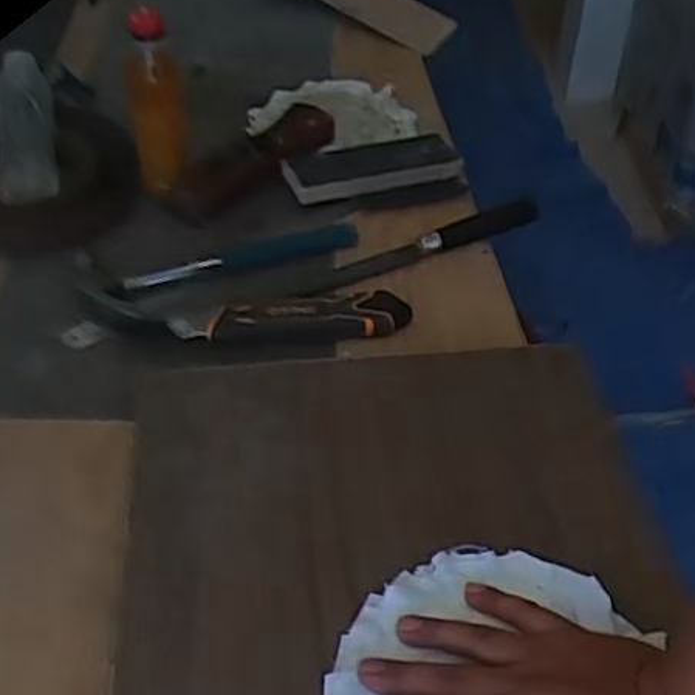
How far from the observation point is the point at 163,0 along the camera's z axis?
1263 mm

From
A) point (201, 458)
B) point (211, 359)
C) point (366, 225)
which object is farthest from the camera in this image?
point (366, 225)

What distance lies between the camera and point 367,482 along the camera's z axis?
0.61 meters

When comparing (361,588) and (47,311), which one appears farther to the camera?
(47,311)

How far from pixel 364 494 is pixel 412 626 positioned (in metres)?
0.11

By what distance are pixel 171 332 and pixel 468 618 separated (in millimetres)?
349

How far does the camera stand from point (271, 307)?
2.437 feet

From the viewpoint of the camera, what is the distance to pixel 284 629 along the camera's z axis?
0.53 m

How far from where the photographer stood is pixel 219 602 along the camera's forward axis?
537mm

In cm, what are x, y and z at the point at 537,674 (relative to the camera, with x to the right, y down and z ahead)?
(9.9, 16.9, 46.1)

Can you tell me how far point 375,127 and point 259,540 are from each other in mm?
554

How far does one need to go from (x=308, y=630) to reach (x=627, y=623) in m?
0.19

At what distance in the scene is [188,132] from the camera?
0.88m

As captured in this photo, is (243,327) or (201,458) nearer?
(201,458)

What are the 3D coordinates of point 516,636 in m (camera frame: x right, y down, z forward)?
(0.092, 0.158, 0.484)

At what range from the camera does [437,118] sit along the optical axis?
1.16 meters

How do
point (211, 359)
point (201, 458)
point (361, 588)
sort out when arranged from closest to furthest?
point (361, 588), point (201, 458), point (211, 359)

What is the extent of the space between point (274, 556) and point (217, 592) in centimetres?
4.5

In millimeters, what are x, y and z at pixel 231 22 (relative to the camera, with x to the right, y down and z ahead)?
(-153, -428, 1204)

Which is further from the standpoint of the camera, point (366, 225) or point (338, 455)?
point (366, 225)

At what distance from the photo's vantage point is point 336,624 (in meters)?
0.53

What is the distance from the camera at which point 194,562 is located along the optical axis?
1.833ft

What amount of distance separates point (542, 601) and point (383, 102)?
0.65m
